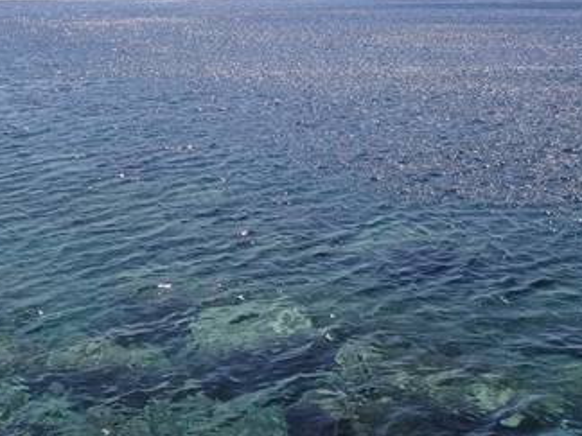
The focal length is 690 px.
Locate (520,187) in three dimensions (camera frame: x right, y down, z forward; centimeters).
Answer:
(1043, -143, 3135)

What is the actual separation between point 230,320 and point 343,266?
5175 mm

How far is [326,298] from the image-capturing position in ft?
67.5

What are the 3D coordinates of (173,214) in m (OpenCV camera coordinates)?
(-4.69, -0.18, 27.58)

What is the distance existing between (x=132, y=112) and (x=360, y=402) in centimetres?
3823

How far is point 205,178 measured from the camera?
32.7 m

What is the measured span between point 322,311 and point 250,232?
6925 millimetres

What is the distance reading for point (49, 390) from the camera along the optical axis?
1593 cm

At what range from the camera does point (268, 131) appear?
1702 inches

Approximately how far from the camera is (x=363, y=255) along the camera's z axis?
23844 mm

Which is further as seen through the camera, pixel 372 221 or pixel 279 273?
pixel 372 221

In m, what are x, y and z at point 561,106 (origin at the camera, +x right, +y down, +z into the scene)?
(20.70, -8.55, 51.98)

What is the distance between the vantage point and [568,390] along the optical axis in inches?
638

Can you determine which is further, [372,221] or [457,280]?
[372,221]

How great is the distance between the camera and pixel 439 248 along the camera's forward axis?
24.4m

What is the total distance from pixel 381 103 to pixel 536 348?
37914 millimetres

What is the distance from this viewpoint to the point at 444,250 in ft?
79.7

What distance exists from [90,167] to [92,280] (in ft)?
45.8

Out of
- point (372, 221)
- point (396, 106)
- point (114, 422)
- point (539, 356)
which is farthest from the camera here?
point (396, 106)

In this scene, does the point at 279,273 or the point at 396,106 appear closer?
the point at 279,273

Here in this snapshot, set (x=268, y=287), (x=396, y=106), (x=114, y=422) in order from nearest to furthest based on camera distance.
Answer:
1. (x=114, y=422)
2. (x=268, y=287)
3. (x=396, y=106)

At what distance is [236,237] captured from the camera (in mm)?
25389

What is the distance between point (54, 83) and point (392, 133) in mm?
35731
